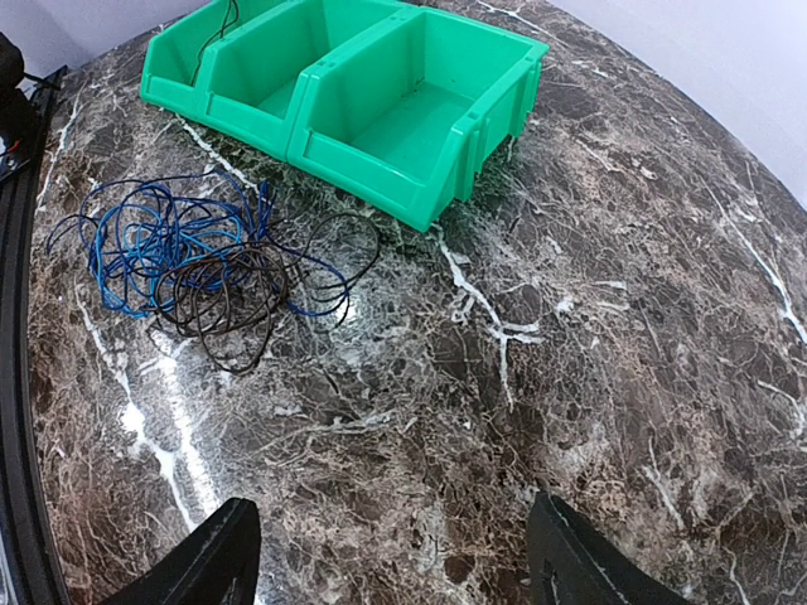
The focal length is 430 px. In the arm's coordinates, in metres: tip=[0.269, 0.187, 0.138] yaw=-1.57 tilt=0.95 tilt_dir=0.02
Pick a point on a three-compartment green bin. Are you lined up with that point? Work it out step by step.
Three-compartment green bin: at (387, 97)
Where the gripper would land if lowered straight down: (401, 523)
Gap right in the picture ≈ -0.008 m
Gap up in the picture ≈ 0.320 m
Picture right, in the arm's axes = (cos(yaw), sin(yaw)) = (cos(-1.57), sin(-1.57)) = (0.001, -1.000)
Picture up, in the arm's axes = (-sin(yaw), cos(yaw)) = (1.000, 0.001)
Move = gap right * picture right + gap up * picture up = -0.008 * (0.001, -1.000) + 0.320 * (1.000, 0.001) = (0.320, 0.008) m
Target = tip + move = (0.269, 0.187) + (0.320, 0.008) = (0.589, 0.195) m
Length of the move = sqrt(0.320^2 + 0.008^2) = 0.320 m
Lined up (within 0.02 m)? 0.320 >= 0.02, so no
